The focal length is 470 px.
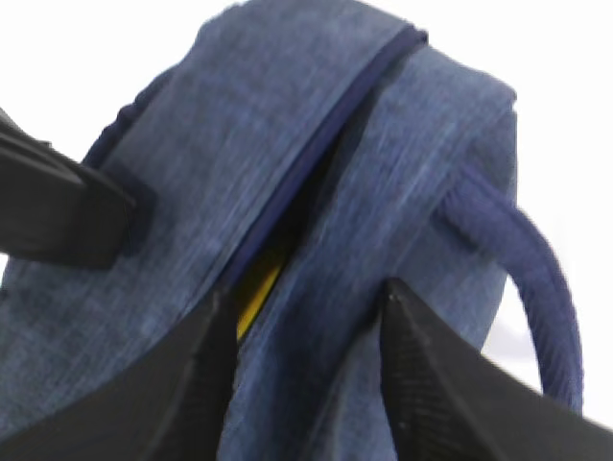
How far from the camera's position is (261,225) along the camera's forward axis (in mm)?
120

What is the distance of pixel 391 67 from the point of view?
122 mm

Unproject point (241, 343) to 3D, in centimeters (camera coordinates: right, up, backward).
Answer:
(-1.6, -2.8, -12.0)

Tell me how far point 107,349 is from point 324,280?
6.6 cm

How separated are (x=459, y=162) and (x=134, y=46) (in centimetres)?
42.1

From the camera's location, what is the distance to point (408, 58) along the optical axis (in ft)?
0.407

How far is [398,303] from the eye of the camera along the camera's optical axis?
0.336 ft

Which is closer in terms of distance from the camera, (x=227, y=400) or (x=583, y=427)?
(x=583, y=427)

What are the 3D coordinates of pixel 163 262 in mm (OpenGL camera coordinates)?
(-39, -9, -131)

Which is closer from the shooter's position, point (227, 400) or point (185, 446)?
point (185, 446)

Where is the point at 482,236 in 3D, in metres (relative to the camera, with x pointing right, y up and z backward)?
(0.044, -0.002, -0.118)

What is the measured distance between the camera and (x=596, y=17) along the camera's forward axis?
345 millimetres

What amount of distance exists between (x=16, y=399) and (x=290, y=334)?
0.087m

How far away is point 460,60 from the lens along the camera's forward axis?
36.0 cm

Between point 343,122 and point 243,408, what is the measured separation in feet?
0.252

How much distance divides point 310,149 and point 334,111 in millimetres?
11

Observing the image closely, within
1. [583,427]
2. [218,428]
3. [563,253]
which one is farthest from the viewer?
[563,253]

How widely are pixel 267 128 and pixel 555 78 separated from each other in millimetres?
296

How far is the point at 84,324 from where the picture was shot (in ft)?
0.452

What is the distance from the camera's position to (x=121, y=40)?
1.483ft

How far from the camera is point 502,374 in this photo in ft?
0.257

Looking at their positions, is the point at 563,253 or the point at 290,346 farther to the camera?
the point at 563,253

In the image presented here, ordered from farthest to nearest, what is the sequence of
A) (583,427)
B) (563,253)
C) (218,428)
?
(563,253), (218,428), (583,427)
